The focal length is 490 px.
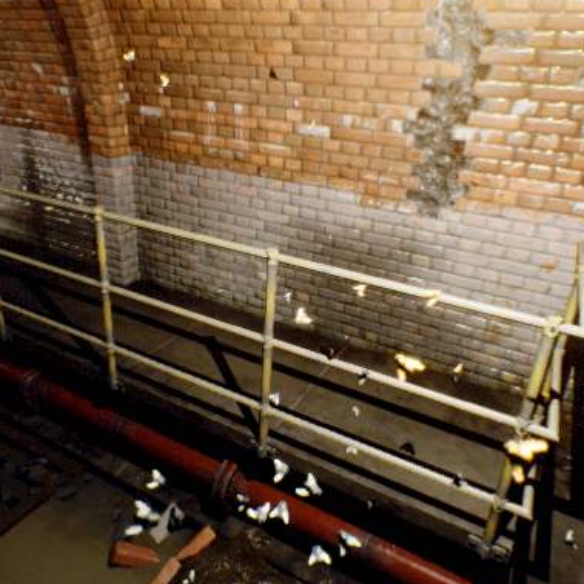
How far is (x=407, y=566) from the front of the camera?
291 centimetres

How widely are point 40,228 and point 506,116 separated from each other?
16.3 feet

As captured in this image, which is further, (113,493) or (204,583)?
(113,493)

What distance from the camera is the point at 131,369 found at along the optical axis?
366 centimetres

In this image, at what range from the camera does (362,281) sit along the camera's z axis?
233 centimetres

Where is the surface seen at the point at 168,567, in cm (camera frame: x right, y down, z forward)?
(-80, 177, 322)

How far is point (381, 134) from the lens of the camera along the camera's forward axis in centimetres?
341

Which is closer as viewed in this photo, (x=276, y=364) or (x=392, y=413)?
(x=392, y=413)

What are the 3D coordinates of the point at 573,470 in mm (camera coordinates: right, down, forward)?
(1984, 1252, 3559)

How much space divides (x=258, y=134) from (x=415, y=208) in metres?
1.37

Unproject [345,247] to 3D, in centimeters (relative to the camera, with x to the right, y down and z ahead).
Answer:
(42, -36, 389)

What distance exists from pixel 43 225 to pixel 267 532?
4182mm

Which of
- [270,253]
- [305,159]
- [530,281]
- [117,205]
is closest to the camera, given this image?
[270,253]

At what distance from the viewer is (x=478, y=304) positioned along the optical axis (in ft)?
7.00

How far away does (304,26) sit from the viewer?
328 cm

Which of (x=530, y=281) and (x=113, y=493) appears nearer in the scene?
(x=530, y=281)

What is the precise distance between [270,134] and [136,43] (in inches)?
55.4

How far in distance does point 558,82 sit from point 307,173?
5.72 feet

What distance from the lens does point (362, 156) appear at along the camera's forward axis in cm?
354

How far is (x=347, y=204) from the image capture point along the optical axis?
147 inches

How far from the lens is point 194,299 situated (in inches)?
188

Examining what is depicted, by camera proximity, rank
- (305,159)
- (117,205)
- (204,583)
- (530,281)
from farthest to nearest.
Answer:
(117,205), (305,159), (530,281), (204,583)

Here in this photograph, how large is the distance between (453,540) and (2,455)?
355cm
